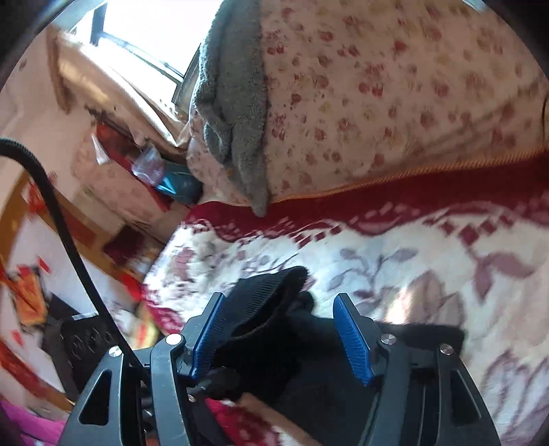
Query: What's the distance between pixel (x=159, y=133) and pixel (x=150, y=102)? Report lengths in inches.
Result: Just about 8.4 inches.
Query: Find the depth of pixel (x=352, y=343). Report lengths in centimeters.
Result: Roughly 8.1 centimeters from the viewpoint.
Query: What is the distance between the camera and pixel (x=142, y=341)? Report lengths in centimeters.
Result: 77.6 centimeters.
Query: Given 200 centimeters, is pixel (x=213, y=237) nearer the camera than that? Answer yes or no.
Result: yes
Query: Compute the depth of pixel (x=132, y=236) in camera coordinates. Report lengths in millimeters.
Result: Approximately 1386 millimeters.
